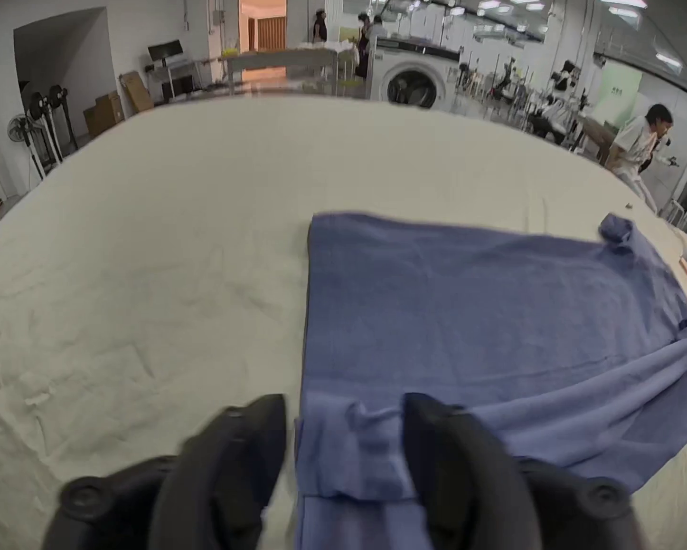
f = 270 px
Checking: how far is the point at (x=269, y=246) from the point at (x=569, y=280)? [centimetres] About 32.3cm.
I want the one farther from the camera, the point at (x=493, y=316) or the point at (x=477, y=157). The point at (x=477, y=157).
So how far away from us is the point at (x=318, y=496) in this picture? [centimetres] About 11.3cm.
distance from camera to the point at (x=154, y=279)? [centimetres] About 20.6cm.
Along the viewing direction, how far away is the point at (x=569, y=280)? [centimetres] About 23.3cm.
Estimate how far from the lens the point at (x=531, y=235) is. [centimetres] About 26.4cm.
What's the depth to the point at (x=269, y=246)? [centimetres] About 24.0cm.
